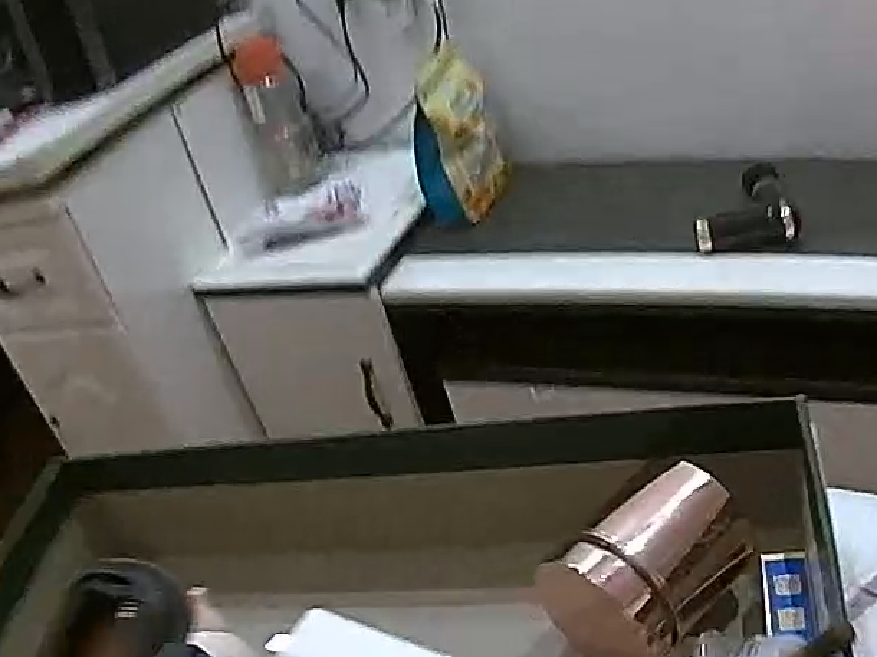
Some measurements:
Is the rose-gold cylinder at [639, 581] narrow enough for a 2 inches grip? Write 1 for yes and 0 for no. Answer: 1
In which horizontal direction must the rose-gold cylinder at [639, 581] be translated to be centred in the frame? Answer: Left
